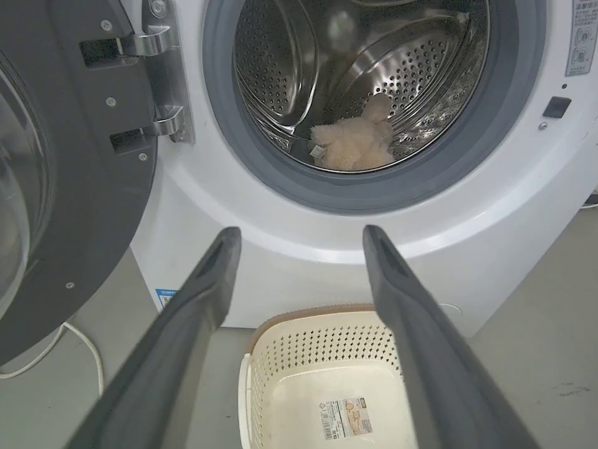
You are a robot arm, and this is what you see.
**Can you see whether pixel (475,270) or pixel (95,15) is farther from the camera?**
pixel (475,270)

**Which is nearer to the camera, would you say: pixel (62,404) or pixel (586,140)?**
pixel (586,140)

**How much distance lies between pixel (160,111) and pixel (164,52), point to point, in metres? Number only.**
0.059

**Depth reading at pixel (164,52), in metres? Number only.**
0.287

**Pixel (586,140) from pixel (62,404), distance, in metres? Number only.**
0.845

**Along the viewing direction, how far away is pixel (160,111), in metres? Number only.**
0.319

**Straight-line distance, pixel (554,305) to pixel (475,270), in metres? Number only.**
0.444

